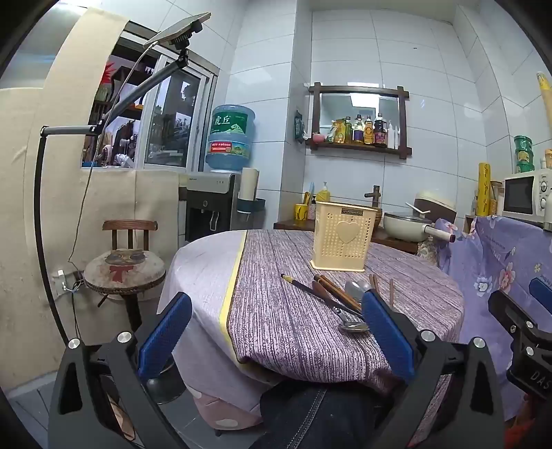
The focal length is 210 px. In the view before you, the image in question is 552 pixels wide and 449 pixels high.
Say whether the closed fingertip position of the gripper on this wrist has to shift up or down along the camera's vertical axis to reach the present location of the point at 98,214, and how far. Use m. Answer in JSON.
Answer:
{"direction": "up", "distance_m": 0.112}

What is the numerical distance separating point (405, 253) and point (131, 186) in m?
1.23

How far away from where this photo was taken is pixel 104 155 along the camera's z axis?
2.551 ft

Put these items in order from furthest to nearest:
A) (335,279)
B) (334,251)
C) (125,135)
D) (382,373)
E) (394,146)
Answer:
1. (394,146)
2. (125,135)
3. (334,251)
4. (335,279)
5. (382,373)

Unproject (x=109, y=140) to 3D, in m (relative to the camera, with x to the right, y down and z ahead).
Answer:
(-0.914, -0.503, 0.809)

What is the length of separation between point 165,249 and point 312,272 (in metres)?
0.94

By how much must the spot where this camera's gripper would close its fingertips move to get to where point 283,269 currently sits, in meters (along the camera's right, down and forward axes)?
(0.016, 0.048, 0.339)

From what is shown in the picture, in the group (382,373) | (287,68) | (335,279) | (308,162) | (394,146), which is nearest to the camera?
(382,373)

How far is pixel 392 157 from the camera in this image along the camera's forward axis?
1.27m

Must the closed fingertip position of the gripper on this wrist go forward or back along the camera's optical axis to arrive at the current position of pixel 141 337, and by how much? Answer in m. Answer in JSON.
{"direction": "back", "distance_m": 0.065}

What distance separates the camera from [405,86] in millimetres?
1101

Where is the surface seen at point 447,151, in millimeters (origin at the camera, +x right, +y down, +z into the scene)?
(1230, -582, 1071)

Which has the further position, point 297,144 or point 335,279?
point 297,144

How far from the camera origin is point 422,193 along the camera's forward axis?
1061 mm

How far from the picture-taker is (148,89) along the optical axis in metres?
0.30

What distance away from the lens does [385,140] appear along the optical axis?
1174 millimetres

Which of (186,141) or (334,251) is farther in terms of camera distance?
(186,141)

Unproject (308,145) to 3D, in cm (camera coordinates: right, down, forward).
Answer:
(24.4, -64.7, 149.2)

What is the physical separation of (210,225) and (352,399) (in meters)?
1.07

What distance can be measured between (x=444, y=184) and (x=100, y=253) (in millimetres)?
2060

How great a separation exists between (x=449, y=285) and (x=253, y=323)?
0.48 meters

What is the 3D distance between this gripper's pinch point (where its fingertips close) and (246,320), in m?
0.16

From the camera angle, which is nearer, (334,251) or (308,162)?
(334,251)

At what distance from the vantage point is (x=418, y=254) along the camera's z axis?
88.0 centimetres

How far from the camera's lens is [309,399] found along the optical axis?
20.3 centimetres

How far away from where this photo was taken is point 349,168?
4.620 ft

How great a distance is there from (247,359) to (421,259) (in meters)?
0.70
